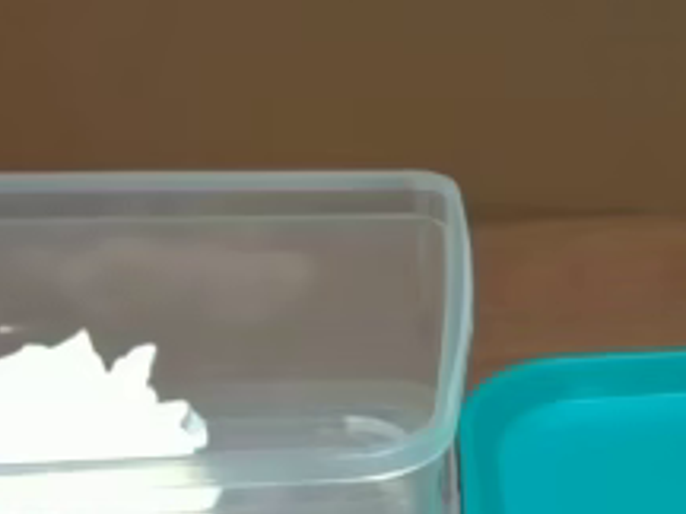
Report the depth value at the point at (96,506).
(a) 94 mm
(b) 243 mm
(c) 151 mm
b

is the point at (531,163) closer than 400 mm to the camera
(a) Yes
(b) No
b

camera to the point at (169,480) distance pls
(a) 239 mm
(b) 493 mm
a

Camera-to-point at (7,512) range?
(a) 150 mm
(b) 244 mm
b

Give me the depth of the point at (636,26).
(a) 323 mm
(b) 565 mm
b

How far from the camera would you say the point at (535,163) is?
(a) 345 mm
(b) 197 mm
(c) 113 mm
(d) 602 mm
d

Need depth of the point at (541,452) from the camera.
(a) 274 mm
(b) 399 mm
b

